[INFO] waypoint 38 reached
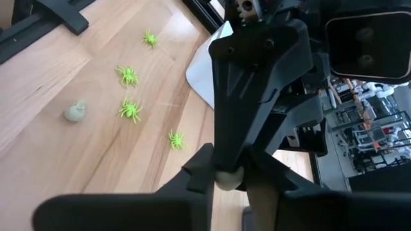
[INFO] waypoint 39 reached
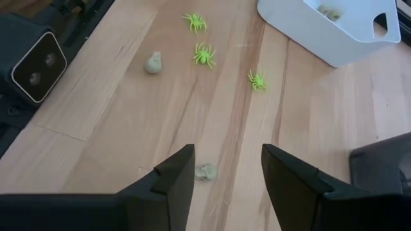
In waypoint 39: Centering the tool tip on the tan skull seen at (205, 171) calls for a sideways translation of 13 mm to the left.
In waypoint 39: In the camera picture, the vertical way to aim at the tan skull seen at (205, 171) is down.
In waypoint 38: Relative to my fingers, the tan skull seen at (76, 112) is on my left.
